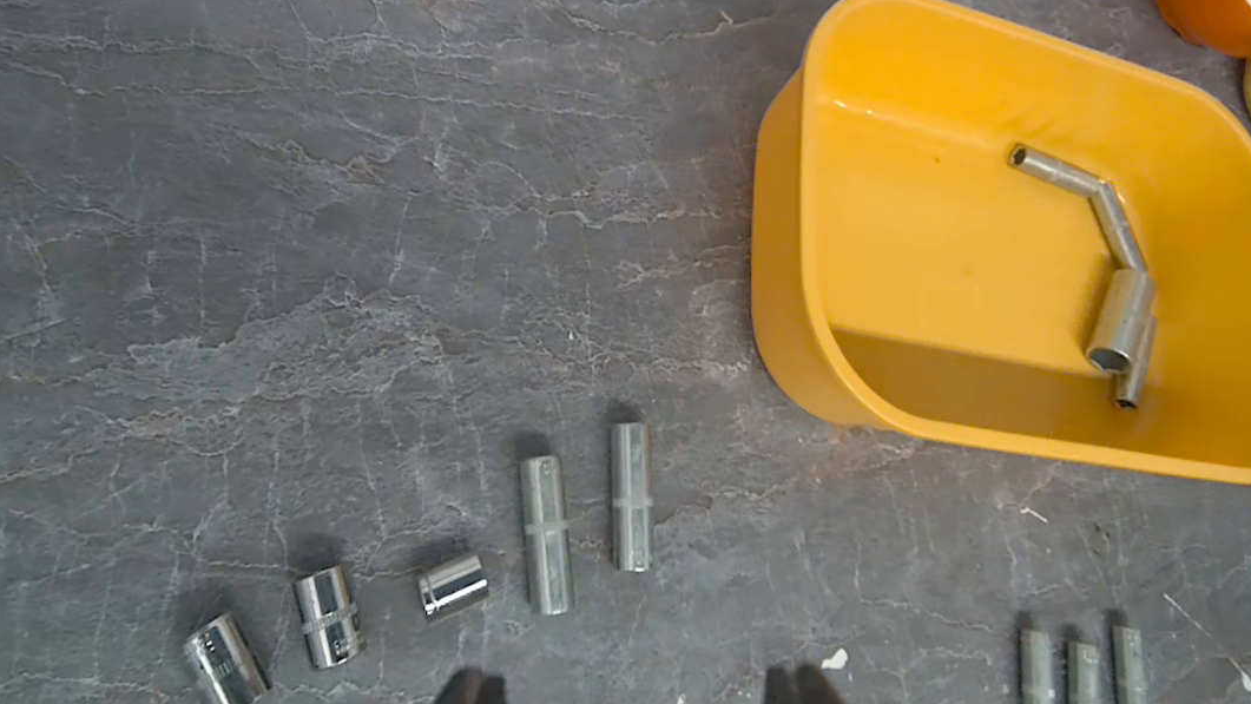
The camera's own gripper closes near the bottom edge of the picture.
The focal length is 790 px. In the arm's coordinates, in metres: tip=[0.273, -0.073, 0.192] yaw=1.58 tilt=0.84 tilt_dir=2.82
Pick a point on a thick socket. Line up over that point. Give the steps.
Thick socket: at (321, 593)
Where the gripper would land: (444, 587)
Error right in the image ≈ -0.036 m
Error up in the image ≈ -0.001 m
Image right, in the arm's axes = (cos(yaw), sin(yaw)) = (cos(1.58), sin(1.58)) = (-0.009, 1.000)
Image up, in the arm's axes = (-sin(yaw), cos(yaw)) = (-1.000, -0.009)
Move = error right × image right + error up × image up = -0.036 × (-0.009, 1.000) + (-0.001) × (-1.000, -0.009) = (0.001, -0.036) m
New position = tip + move = (0.273, -0.073) + (0.001, -0.036) = (0.274, -0.109) m
Distance to move = √(0.001² + (-0.036)²) = 0.036 m
Already lined up (within 0.02 m)? 0.036 ≥ 0.02, so no
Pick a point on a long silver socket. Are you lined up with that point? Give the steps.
Long silver socket: at (540, 471)
Where the gripper would land: (444, 587)
Error right in the image ≈ 0.031 m
Error up in the image ≈ 0.034 m
Image right, in the arm's axes = (cos(yaw), sin(yaw)) = (cos(1.58), sin(1.58)) = (-0.009, 1.000)
Image up, in the arm's axes = (-sin(yaw), cos(yaw)) = (-1.000, -0.009)
Move = error right × image right + error up × image up = 0.031 × (-0.009, 1.000) + 0.034 × (-1.000, -0.009) = (-0.034, 0.031) m
New position = tip + move = (0.273, -0.073) + (-0.034, 0.031) = (0.239, -0.042) m
Distance to move = √((-0.034)² + 0.031²) = 0.046 m
Lined up (within 0.02 m)? 0.046 ≥ 0.02, so no
